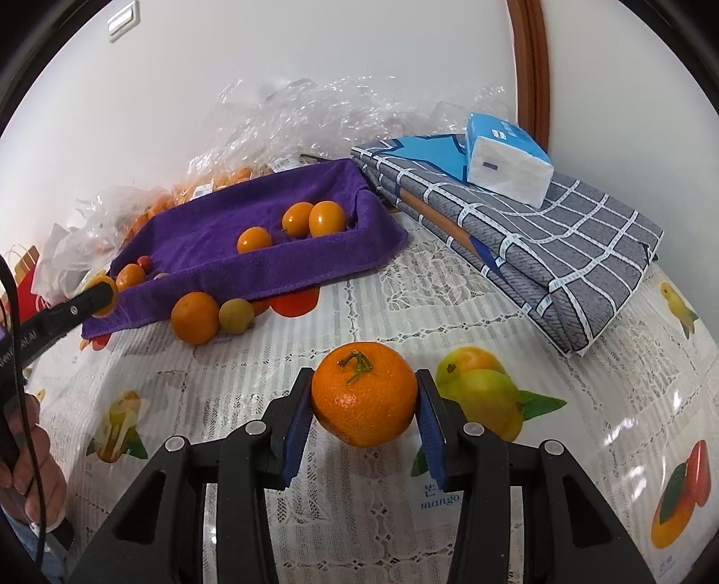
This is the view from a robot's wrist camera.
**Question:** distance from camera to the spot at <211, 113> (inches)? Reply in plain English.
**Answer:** 14.5 in or so.

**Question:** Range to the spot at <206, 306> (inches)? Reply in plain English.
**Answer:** About 6.8 in from the camera.

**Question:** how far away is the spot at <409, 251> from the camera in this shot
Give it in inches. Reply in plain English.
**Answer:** 8.8 in.

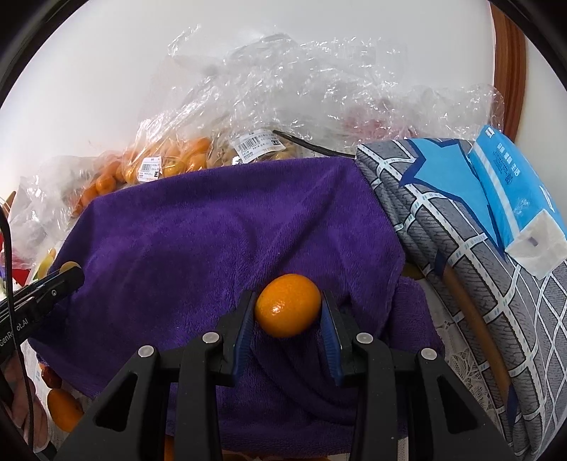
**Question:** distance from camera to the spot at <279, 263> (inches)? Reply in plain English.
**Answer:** 5.8 in or so.

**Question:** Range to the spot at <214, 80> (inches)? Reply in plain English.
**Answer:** About 9.4 in from the camera.

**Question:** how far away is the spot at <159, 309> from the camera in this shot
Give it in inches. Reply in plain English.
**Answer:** 5.4 in.

